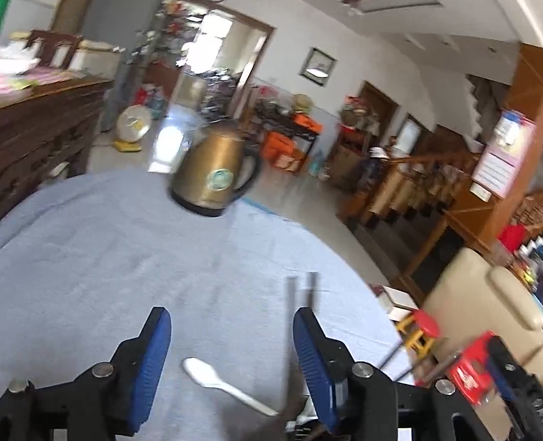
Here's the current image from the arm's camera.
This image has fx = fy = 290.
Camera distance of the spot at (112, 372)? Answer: 7 centimetres.
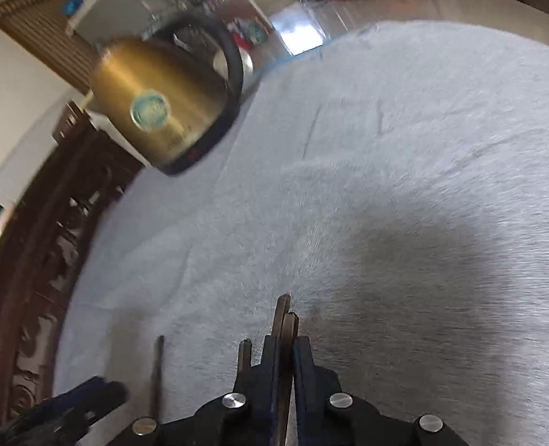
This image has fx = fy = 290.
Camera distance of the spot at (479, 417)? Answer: 8 centimetres.
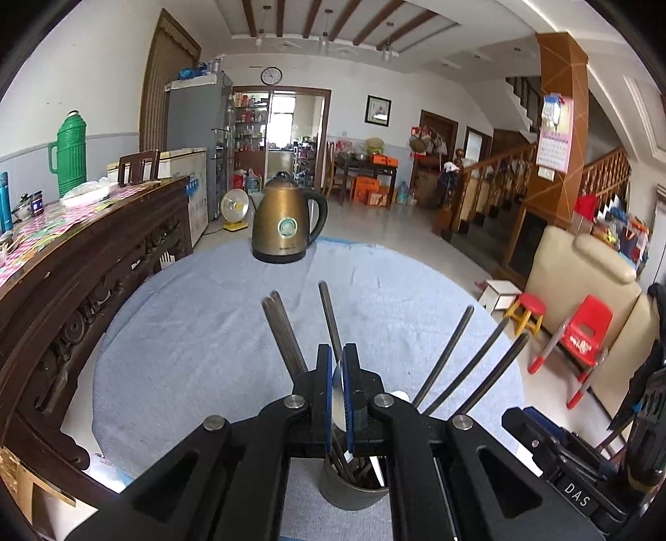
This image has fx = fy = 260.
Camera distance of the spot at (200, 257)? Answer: 65 centimetres.
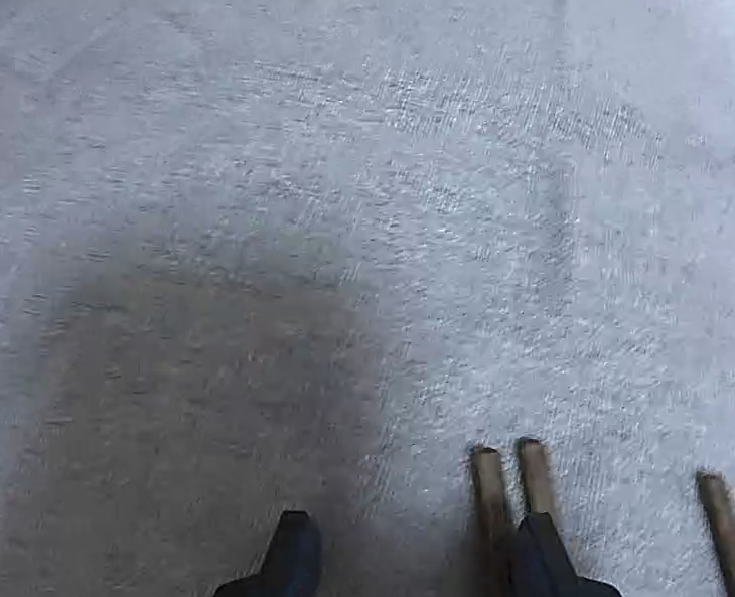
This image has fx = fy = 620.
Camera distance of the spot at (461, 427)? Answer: 14 centimetres.
